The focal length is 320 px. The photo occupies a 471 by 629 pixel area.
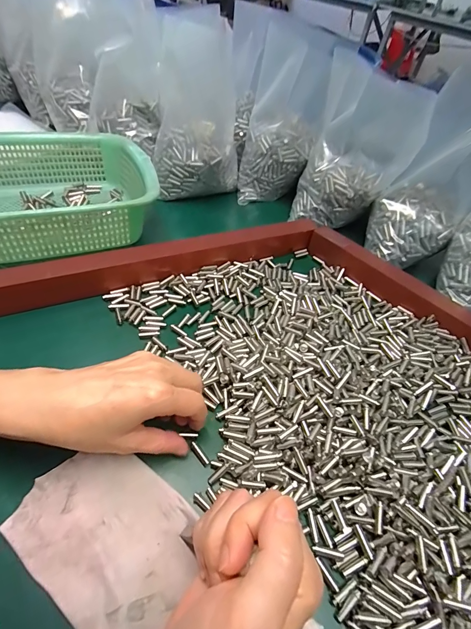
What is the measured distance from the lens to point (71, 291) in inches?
13.74

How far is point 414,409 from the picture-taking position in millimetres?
306

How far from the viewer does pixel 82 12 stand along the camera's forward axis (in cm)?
54.2

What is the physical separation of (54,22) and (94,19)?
74 millimetres

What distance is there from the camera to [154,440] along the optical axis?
0.235 metres

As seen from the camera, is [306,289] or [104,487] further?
[306,289]

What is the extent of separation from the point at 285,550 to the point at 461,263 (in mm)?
383

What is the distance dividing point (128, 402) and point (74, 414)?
1.29 inches

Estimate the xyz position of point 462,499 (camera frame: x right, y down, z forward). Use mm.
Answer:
(170, 138, 243)

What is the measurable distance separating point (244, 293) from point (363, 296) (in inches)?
5.85

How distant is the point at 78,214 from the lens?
0.347m

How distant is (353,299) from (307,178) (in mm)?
205

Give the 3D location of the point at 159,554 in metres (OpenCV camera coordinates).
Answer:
(-0.051, 0.159, 0.215)

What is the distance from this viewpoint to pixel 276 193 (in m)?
0.542

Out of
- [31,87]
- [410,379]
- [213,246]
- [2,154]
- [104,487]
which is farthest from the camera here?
[31,87]

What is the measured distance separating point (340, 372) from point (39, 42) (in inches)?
30.50

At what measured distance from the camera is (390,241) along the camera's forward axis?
42.1 cm

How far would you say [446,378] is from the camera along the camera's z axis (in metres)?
0.327

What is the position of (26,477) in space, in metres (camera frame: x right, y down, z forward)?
(-0.152, 0.119, 0.236)

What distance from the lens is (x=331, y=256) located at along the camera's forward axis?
442 mm

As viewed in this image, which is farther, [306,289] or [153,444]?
[306,289]

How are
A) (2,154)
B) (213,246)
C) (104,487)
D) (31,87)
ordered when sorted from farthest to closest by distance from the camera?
1. (31,87)
2. (2,154)
3. (213,246)
4. (104,487)

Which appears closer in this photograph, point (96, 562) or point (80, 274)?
point (96, 562)
